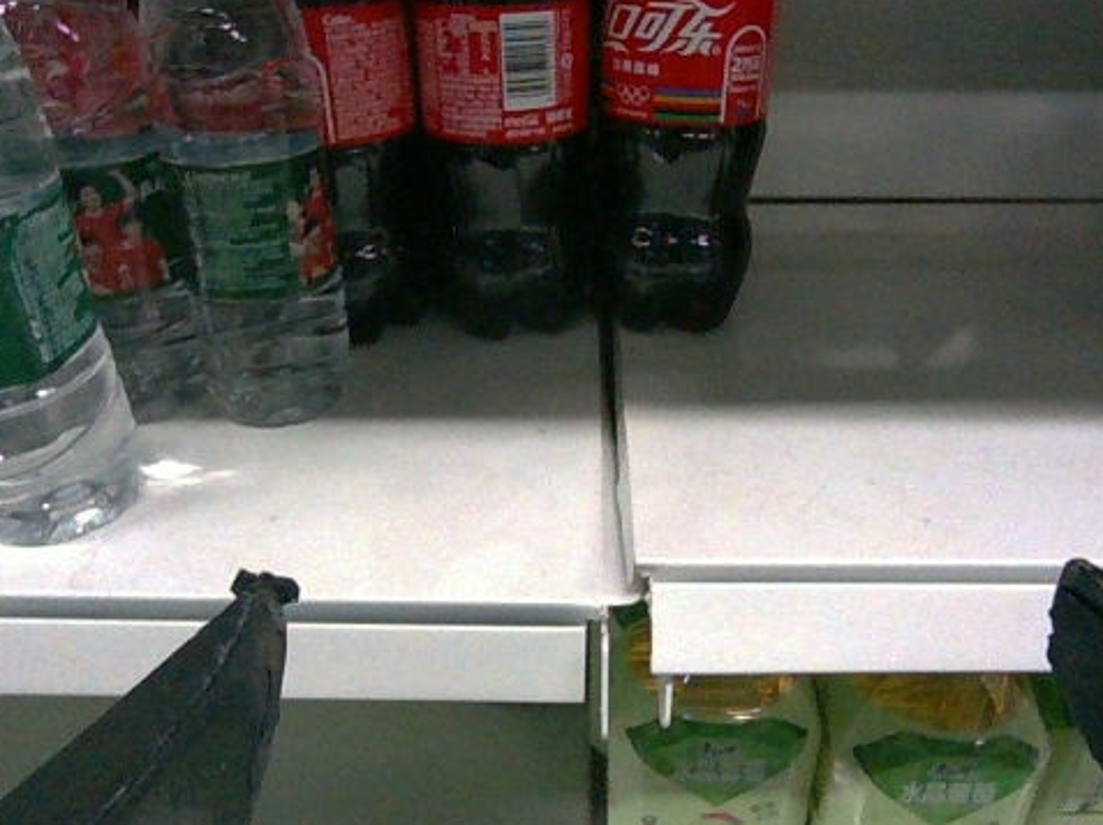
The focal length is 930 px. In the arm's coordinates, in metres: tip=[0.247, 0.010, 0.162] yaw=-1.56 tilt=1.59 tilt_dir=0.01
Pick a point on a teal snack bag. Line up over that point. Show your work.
Teal snack bag: at (708, 791)
Where the gripper would land: below the image
Error right in the image ≈ 0.051 m
Error up in the image ≈ 0.200 m
Image right, in the arm's axes = (cos(yaw), sin(yaw)) = (cos(-1.56), sin(-1.56)) = (0.011, -1.000)
Image up, in the arm's axes = (-sin(yaw), cos(yaw)) = (1.000, 0.011)
Move = error right * image right + error up * image up = 0.051 * (0.011, -1.000) + 0.200 * (1.000, 0.011) = (0.201, -0.049) m
Goal = tip + move = (0.247, 0.010) + (0.201, -0.049) = (0.448, -0.039) m
Distance to move = sqrt(0.201^2 + (-0.049)^2) = 0.207 m
Lined up to begin with (within 0.02 m)? 0.207 >= 0.02, so no
